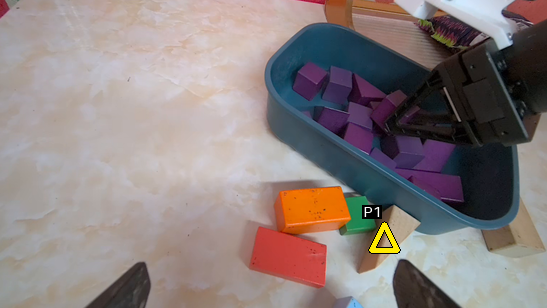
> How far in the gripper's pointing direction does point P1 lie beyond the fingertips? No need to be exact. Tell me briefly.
To be level with point P1, the gripper must still advance 0.08 m.
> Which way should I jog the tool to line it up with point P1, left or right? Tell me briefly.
Relative to my fingers, point P1 is on my right.
